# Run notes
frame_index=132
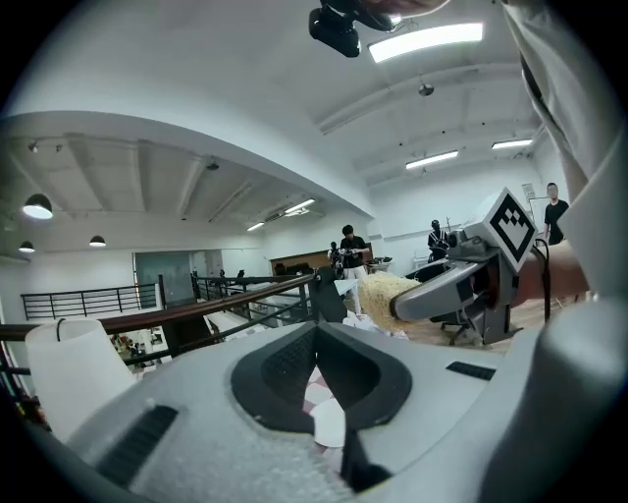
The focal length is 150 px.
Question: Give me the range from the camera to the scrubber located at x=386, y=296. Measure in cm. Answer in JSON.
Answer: {"value_cm": 13}

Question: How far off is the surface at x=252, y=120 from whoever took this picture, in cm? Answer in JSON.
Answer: {"value_cm": 114}

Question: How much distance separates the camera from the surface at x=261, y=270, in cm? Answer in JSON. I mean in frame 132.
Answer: {"value_cm": 648}

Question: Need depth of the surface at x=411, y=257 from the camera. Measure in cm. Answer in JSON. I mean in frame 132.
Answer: {"value_cm": 413}

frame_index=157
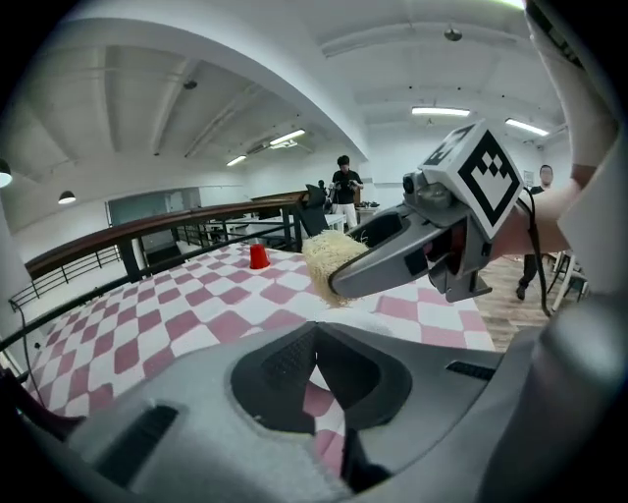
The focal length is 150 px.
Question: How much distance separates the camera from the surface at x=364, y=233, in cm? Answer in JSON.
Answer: {"value_cm": 19}

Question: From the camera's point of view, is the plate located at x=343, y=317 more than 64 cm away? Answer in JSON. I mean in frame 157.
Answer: {"value": false}

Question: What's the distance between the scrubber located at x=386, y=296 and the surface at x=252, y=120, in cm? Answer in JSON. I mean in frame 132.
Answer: {"value_cm": 181}

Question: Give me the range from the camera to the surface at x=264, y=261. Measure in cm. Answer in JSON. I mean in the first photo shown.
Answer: {"value_cm": 657}

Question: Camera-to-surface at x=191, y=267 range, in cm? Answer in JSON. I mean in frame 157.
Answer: {"value_cm": 53}

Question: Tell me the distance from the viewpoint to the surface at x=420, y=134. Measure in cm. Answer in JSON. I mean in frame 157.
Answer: {"value_cm": 302}

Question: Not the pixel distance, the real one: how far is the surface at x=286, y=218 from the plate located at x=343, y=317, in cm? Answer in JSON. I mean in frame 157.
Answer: {"value_cm": 138}

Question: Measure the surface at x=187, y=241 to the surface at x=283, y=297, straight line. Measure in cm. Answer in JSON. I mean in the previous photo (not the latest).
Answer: {"value_cm": 545}

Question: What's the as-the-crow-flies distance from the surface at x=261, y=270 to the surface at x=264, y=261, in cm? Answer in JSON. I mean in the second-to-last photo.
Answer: {"value_cm": 46}

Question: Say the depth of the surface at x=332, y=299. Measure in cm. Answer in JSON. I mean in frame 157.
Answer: {"value_cm": 13}

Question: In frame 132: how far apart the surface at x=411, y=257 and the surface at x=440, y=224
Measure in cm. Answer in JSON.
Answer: {"value_cm": 133}

